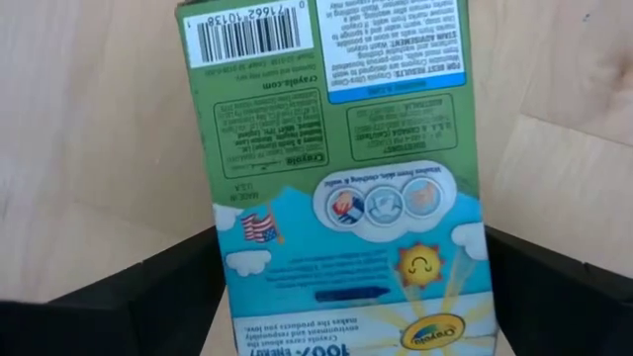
Estimate depth: the surface at (389, 72).
1. 37.3 cm 2. 17.0 cm 3. 7.7 cm 4. 81.8 cm
Answer: 3. 7.7 cm
So how far away from us is the surface at (415, 86) in this picture?
1. 18.4 cm 2. 7.7 cm 3. 28.5 cm 4. 11.9 cm
Answer: 2. 7.7 cm
From this vantage point, how far off is the surface at (264, 138)?
1. 8.0 cm 2. 11.6 cm
Answer: 1. 8.0 cm
